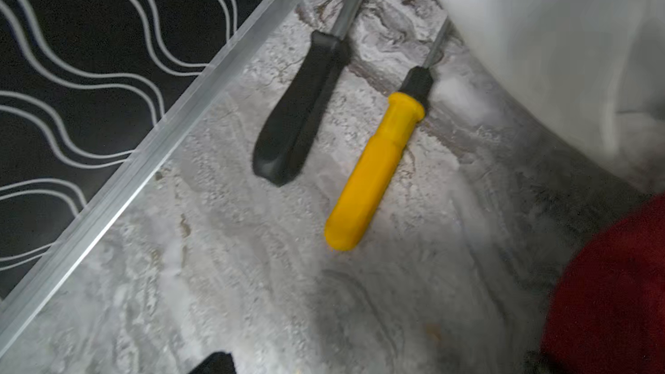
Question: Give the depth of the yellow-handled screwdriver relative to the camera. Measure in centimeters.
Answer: 13.9 cm

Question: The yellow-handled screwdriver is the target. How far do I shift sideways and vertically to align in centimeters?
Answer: Left 0.1 cm; up 3.7 cm

